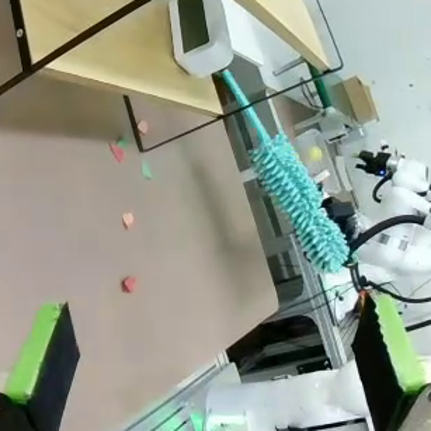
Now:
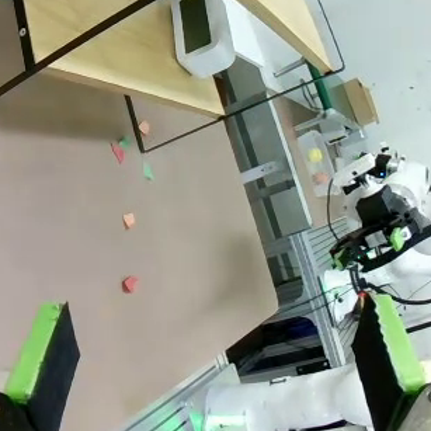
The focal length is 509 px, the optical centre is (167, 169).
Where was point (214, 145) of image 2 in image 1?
[213, 144]
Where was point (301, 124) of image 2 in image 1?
[300, 122]
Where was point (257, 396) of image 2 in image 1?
[258, 395]
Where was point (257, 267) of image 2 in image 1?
[257, 266]
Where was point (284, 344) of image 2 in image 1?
[284, 343]
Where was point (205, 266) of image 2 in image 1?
[205, 265]
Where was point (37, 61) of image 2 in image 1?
[34, 61]
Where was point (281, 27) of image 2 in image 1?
[278, 26]
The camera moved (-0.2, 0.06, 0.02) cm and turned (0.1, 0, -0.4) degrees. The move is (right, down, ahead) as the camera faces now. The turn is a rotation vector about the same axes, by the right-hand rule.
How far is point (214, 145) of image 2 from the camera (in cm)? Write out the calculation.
In image 1: (213, 144)
Lens distortion: small
Corrected for the turn = (213, 144) rotated by (-0.1, 0, 0.4) degrees = (213, 145)
Parallax in x = 213 - 214 = -1 px, too small to triangulate
Estimated depth ≈ 111.9 cm
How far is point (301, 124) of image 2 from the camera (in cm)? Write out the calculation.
In image 1: (300, 122)
Lens distortion: small
Corrected for the turn = (300, 122) rotated by (-0.1, 0, 0.4) degrees = (300, 124)
Parallax in x = 300 - 301 = -1 px, too small to triangulate
Estimated depth ≈ 230.1 cm
